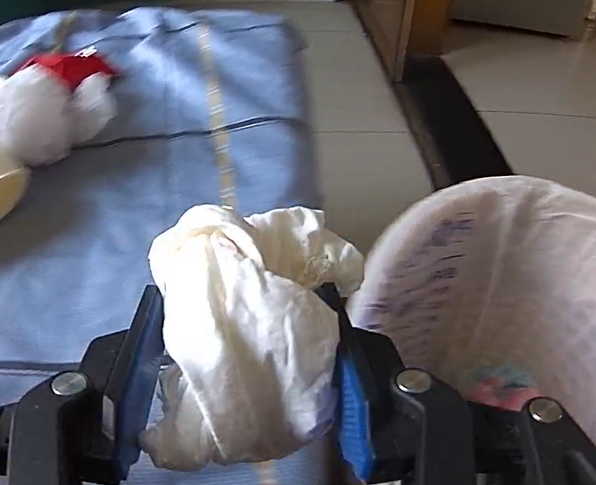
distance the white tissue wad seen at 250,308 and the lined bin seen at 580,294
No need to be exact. 0.35m
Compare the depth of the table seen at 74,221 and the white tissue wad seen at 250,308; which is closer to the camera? the white tissue wad
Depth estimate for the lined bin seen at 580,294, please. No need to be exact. 0.33m
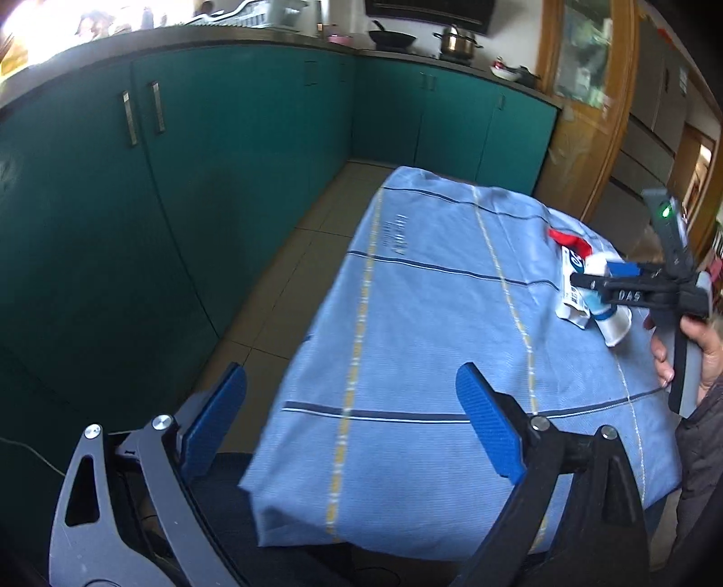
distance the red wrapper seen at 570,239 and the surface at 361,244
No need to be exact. 0.33m
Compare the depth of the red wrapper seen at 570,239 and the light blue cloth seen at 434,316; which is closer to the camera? the light blue cloth
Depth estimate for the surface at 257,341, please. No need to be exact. 0.77m
